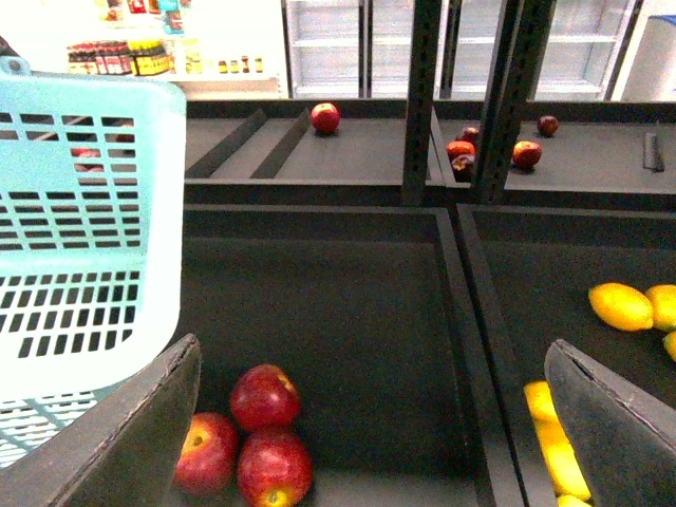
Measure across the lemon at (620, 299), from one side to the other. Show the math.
True span ≈ 7.6 cm
Opposite edges: (620, 283), (620, 330)
Span in the image = 330 - 283 = 47 px
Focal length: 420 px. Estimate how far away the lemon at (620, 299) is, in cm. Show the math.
Distance from the camera = focal length * true span / span in the image = 420 * 7.6 / 47 = 67.9 cm
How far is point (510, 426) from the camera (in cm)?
47.4
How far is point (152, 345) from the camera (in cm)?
21.2
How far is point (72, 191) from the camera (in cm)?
37.9
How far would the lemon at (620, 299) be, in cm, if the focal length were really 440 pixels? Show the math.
Distance from the camera = focal length * true span / span in the image = 440 * 7.6 / 47 = 71.1 cm
